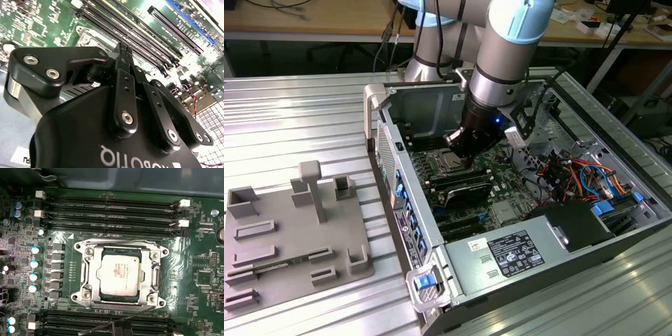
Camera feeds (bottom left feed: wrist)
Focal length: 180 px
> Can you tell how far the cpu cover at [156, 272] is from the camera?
195 millimetres
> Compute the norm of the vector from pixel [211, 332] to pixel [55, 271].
181 millimetres
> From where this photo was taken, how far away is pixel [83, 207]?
198 millimetres
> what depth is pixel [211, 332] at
202 millimetres
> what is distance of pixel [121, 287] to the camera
191 millimetres
